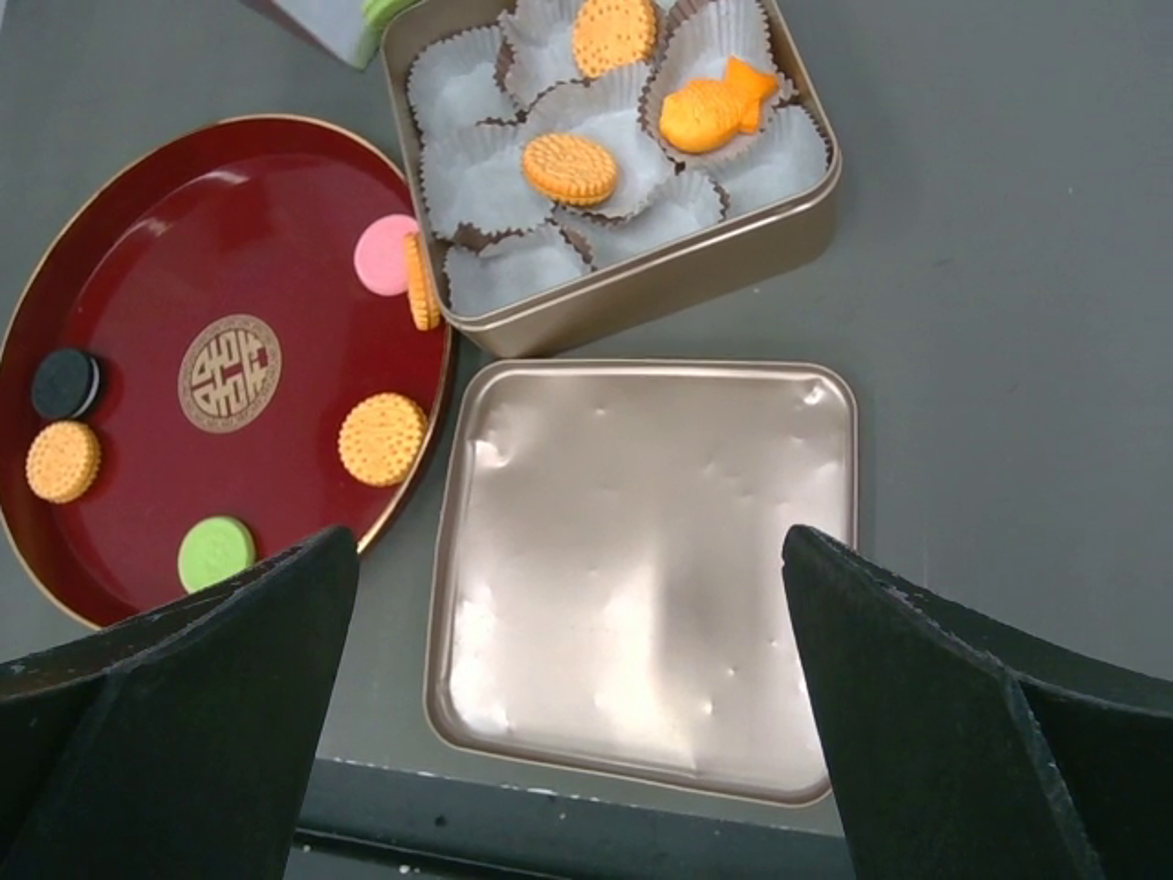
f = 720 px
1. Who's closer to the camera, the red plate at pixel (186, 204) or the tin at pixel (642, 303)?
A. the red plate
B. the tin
B. the tin
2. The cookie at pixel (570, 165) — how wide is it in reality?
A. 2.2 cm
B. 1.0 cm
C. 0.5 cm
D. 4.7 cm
D. 4.7 cm
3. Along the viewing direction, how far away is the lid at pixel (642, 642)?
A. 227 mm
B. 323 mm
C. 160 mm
B. 323 mm
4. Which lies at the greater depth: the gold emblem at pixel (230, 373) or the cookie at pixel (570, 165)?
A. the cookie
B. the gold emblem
B. the gold emblem
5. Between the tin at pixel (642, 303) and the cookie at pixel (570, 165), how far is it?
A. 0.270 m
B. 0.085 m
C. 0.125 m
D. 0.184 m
B. 0.085 m
